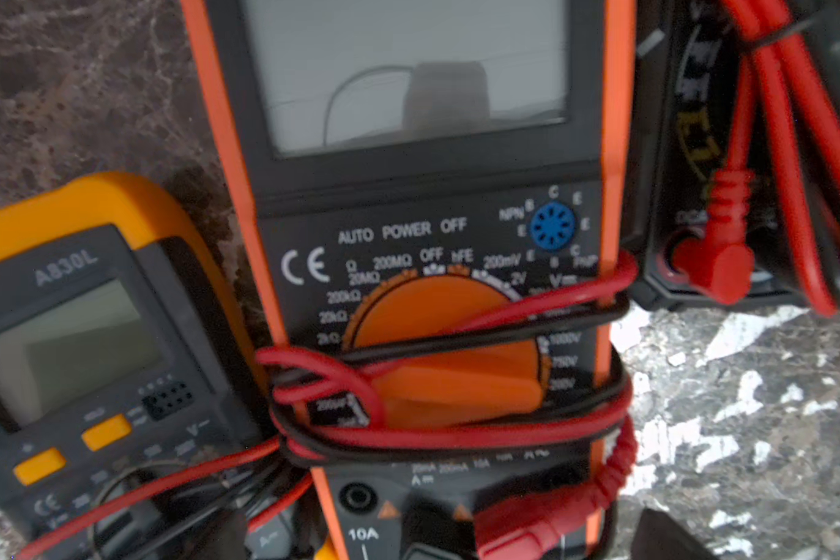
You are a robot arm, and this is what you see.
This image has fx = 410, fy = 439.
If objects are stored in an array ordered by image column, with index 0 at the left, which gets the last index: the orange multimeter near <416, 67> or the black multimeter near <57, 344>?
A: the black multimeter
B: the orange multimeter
B
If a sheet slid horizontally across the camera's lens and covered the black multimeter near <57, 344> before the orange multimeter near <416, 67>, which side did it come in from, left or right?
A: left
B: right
A
